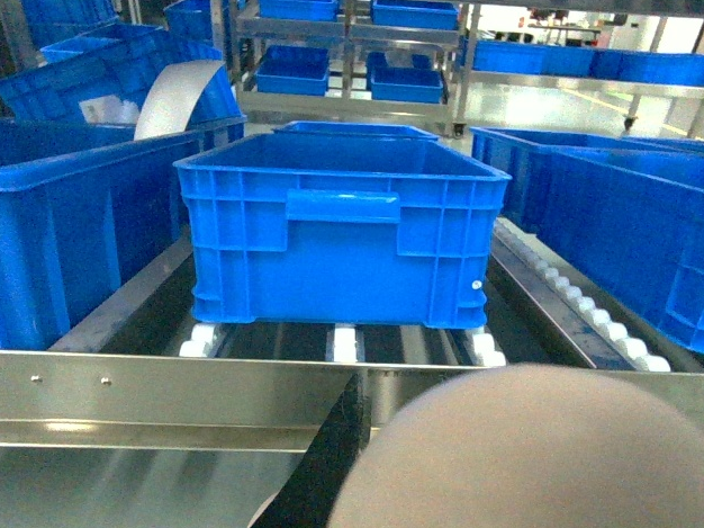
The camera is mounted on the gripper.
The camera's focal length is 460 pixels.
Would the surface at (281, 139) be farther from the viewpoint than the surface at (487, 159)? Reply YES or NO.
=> NO
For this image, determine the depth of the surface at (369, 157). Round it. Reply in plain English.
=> The distance between the lens and the surface at (369, 157) is 83 centimeters.
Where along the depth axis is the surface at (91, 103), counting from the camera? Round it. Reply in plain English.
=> In this image, the depth of the surface at (91, 103) is roughly 81 centimeters.
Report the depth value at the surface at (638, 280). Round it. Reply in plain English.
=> From the viewpoint of this photo, the surface at (638, 280) is 53 centimeters away.
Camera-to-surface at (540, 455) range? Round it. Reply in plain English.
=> Looking through the camera, the surface at (540, 455) is about 6 centimeters away.
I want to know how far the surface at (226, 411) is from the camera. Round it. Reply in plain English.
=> The surface at (226, 411) is at a depth of 40 centimeters.
